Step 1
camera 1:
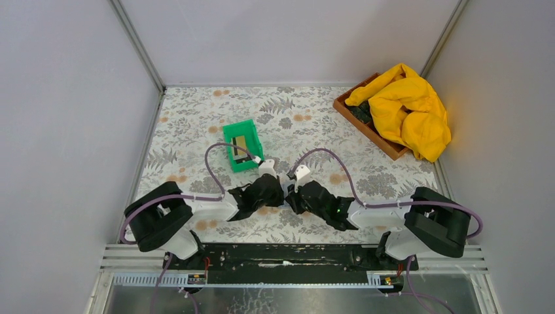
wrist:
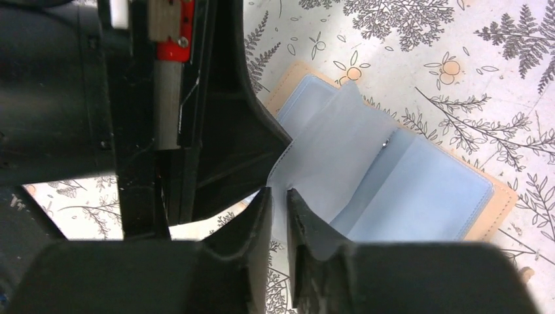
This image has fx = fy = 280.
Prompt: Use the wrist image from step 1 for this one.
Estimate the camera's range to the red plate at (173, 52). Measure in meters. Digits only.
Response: 0.069

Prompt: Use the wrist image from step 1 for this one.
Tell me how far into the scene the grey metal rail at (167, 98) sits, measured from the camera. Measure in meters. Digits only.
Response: 0.077

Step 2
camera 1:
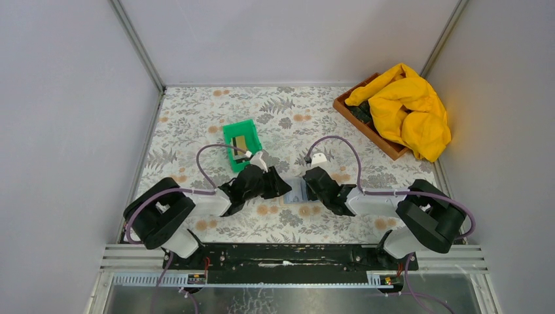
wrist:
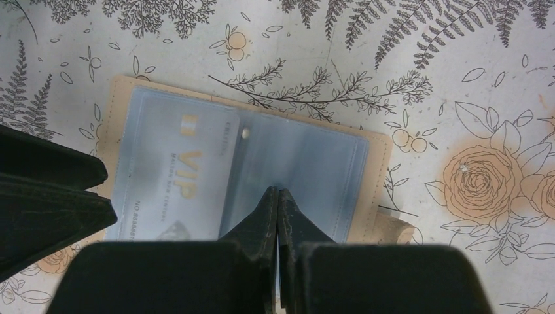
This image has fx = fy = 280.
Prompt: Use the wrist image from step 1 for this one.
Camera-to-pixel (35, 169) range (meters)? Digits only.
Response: 0.080

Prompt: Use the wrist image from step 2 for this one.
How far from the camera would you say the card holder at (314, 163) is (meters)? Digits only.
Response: 0.155

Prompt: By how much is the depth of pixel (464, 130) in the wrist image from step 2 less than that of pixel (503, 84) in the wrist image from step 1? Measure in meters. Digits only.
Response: 0.023

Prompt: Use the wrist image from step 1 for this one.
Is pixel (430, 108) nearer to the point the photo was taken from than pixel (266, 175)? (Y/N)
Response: N.

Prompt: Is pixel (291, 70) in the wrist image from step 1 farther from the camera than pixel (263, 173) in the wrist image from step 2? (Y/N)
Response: Y.

